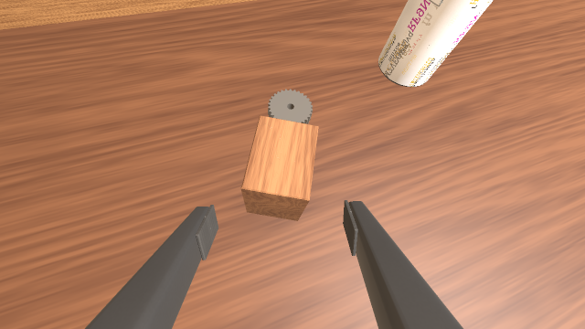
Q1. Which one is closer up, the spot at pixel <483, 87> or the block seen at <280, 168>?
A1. the block seen at <280, 168>

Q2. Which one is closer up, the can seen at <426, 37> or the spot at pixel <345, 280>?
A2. the spot at pixel <345, 280>

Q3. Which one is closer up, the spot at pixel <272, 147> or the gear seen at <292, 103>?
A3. the spot at pixel <272, 147>

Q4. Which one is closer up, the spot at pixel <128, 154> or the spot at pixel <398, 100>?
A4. the spot at pixel <128, 154>

